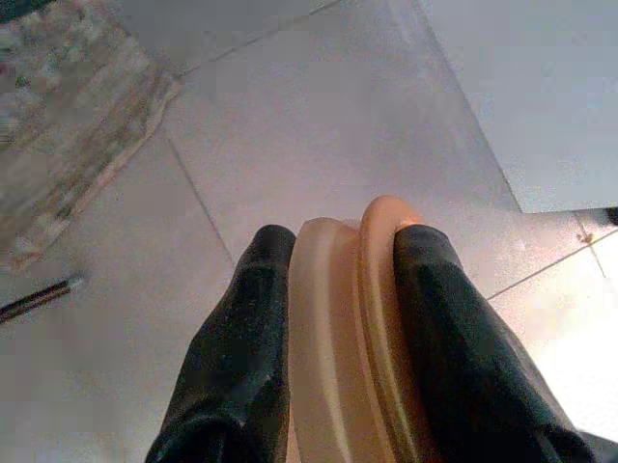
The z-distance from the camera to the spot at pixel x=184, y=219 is 673mm.
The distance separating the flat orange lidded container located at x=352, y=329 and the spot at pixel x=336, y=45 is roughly 707mm.
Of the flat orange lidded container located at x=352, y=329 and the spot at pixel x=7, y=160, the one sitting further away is the spot at pixel x=7, y=160.
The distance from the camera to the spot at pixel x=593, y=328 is 715mm.
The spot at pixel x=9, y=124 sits 654mm from the camera.
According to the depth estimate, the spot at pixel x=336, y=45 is 689mm from the camera.
